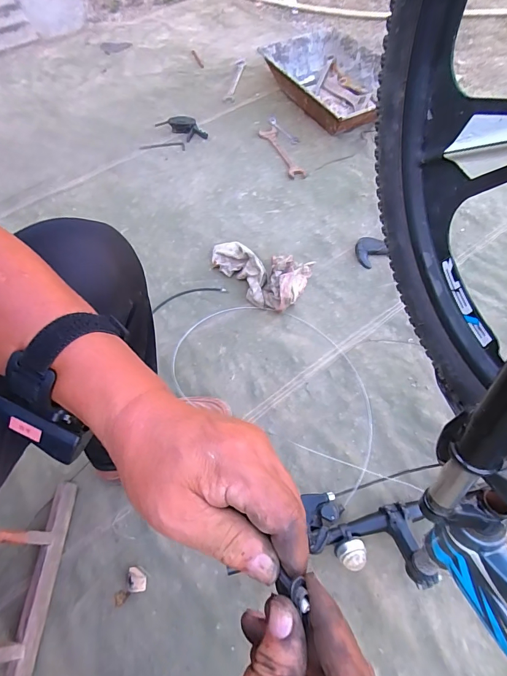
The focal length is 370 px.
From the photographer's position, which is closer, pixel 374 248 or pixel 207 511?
pixel 207 511

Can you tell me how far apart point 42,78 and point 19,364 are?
169.6cm

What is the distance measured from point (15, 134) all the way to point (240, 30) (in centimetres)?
92.2

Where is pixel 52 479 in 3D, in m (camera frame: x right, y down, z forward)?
(-0.376, 0.265, 0.694)

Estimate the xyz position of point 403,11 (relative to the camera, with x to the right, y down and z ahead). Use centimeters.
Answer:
(12.4, -26.9, 30.6)

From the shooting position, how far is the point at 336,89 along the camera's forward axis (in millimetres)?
1131

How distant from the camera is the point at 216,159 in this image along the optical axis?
3.628 ft

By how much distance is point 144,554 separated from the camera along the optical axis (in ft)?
2.040

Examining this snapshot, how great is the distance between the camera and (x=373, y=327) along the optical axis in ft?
2.658

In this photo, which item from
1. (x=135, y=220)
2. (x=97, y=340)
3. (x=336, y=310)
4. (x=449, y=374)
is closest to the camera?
(x=97, y=340)

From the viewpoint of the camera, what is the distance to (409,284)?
1.298 feet

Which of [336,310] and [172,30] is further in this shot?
[172,30]

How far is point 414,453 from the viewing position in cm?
69.3

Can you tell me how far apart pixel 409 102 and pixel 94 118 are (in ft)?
4.029

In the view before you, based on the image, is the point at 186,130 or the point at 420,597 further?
the point at 186,130

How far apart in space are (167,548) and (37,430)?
0.452 m

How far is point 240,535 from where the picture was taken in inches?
7.72

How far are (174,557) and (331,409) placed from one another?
0.382 m

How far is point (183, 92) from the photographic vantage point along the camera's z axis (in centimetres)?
130.5

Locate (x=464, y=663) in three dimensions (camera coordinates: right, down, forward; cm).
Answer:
(30.6, 47.3, 53.9)

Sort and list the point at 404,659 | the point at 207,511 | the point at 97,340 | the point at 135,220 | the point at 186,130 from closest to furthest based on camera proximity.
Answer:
the point at 207,511 < the point at 97,340 < the point at 404,659 < the point at 135,220 < the point at 186,130

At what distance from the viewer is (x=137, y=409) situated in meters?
0.226

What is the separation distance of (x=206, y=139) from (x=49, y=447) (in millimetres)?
1117
